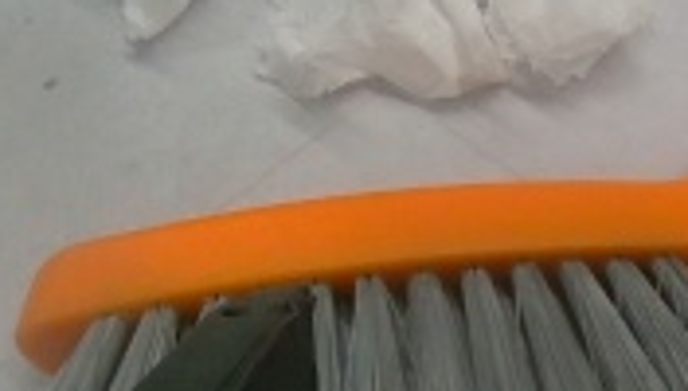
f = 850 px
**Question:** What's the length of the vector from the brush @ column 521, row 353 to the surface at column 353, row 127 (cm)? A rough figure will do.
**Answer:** It's about 8cm.

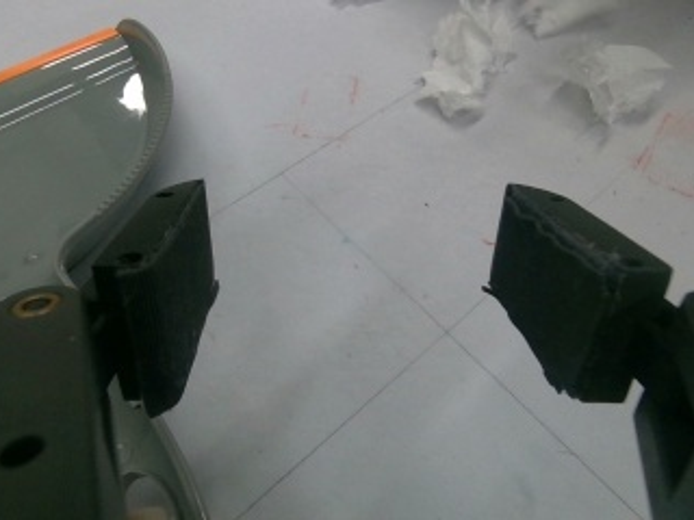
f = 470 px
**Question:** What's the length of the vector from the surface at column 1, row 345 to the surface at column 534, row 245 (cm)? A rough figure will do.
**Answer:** It's about 9cm.

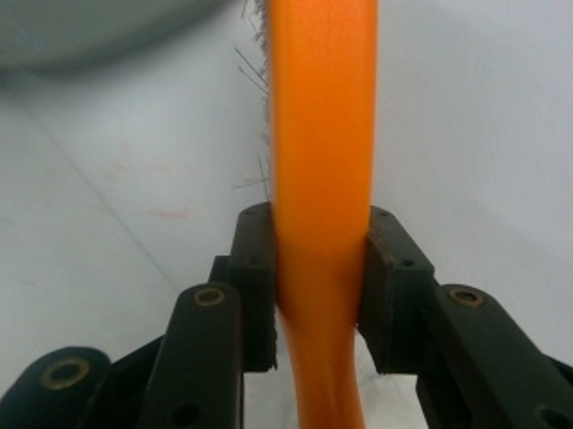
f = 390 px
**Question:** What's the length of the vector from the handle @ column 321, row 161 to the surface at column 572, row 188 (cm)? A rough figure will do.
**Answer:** It's about 13cm.

